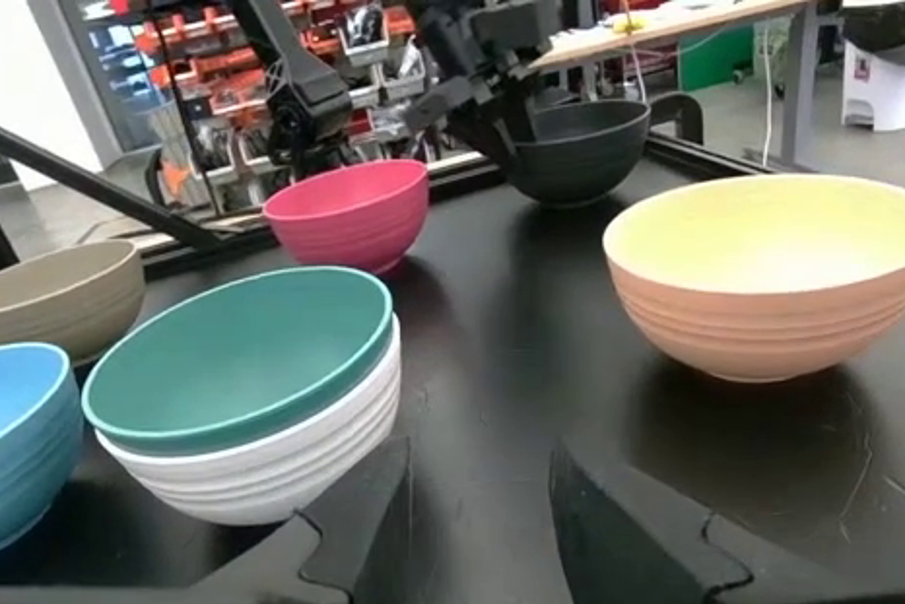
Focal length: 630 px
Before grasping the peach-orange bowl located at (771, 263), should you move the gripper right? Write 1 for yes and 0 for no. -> 1
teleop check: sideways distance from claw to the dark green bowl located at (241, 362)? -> Left 4.6 in
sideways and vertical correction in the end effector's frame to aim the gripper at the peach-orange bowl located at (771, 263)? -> Right 7.9 in and down 1.0 in
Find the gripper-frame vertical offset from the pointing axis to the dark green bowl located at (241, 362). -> Down 3.1 in
